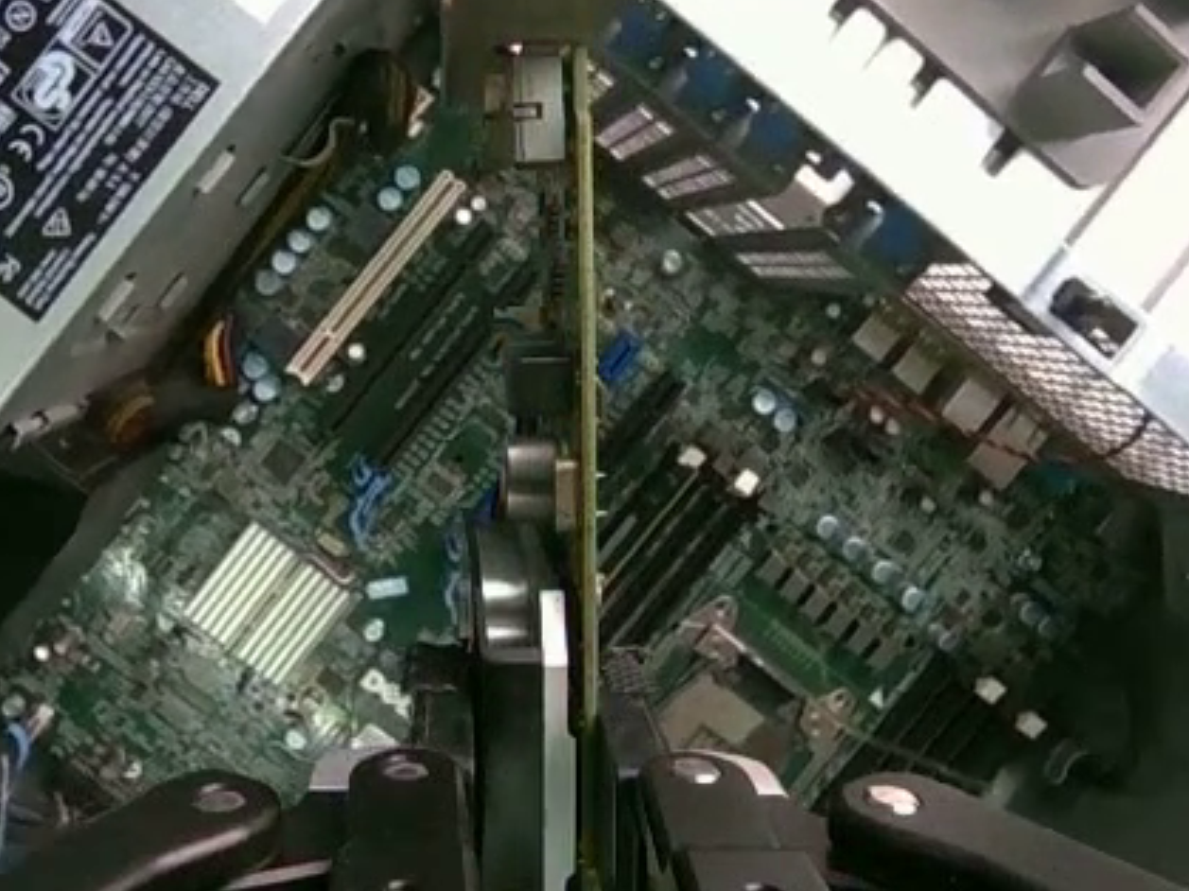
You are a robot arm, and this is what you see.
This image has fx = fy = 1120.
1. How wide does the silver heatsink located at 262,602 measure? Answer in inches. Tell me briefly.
Something like 1.7 inches.
